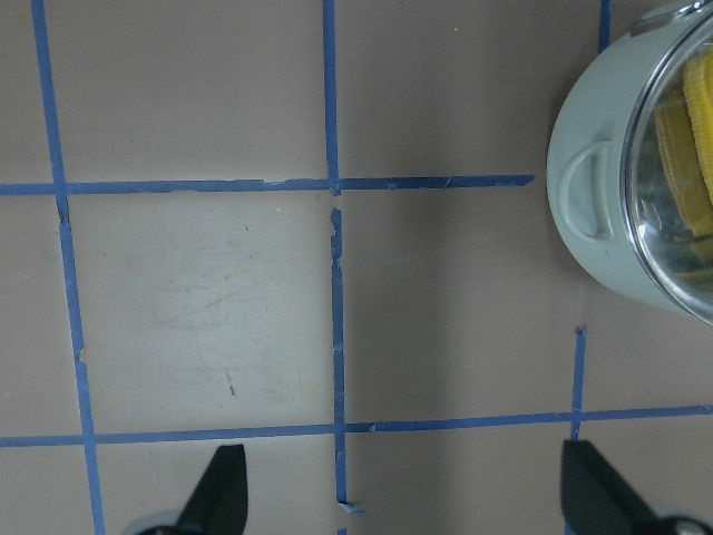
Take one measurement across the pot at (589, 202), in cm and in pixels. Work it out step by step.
Physical size ≈ 21.0 cm
Edges: (630, 31), (630, 297)
Size in pixels = 297 - 31 = 266 px
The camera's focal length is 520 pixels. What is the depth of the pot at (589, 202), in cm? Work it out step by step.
Distance = focal length · physical size / size in pixels = 520 · 21.0 / 266 = 41.1 cm
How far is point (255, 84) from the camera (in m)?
0.44
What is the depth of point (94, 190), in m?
0.45
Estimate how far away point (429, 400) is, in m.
0.51
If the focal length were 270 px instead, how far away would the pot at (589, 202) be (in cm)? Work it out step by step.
Distance = focal length · physical size / size in pixels = 270 · 21.0 / 266 = 21.3 cm
